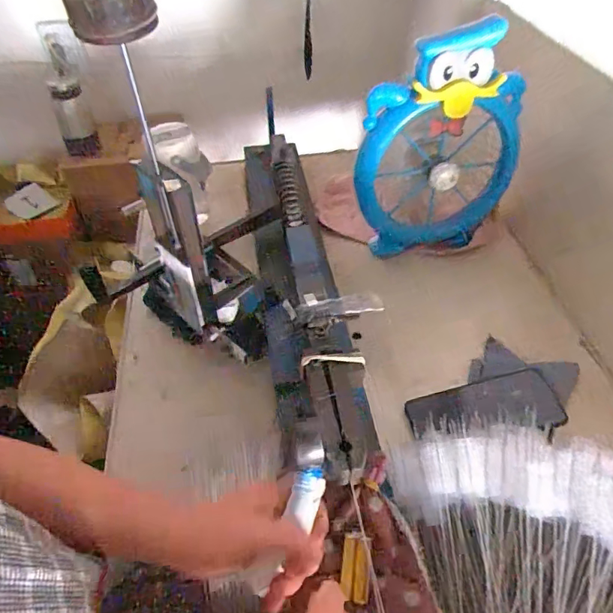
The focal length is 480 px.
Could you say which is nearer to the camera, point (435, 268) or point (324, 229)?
point (435, 268)

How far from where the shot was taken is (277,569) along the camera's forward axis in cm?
35.5

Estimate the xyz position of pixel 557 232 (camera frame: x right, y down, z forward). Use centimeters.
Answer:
(35.2, -10.4, 68.5)

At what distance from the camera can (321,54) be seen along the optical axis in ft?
4.352

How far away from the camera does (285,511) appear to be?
35.6 cm

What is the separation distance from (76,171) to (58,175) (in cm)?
5.7

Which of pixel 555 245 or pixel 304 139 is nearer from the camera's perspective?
pixel 555 245

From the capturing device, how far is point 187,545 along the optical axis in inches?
13.54

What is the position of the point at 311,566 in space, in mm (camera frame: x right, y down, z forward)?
(3, 197, 358)

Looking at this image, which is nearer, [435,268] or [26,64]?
[435,268]

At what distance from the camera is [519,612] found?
0.369 m

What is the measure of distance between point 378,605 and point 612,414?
377 millimetres

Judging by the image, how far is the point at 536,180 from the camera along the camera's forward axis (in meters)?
0.703

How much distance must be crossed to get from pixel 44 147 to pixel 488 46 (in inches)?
42.74

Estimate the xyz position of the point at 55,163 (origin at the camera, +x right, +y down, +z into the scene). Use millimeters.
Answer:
(-645, -368, 1212)

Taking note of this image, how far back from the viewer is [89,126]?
3.802 feet

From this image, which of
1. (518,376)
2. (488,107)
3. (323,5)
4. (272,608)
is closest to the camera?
(272,608)

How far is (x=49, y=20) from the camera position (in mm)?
1052

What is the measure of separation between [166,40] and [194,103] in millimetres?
280

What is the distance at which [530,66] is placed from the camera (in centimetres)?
64.2

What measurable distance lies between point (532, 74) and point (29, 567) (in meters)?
0.749

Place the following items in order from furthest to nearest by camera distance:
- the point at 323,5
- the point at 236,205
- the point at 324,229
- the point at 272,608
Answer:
the point at 323,5 → the point at 236,205 → the point at 324,229 → the point at 272,608

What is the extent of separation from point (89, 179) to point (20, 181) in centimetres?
19.6
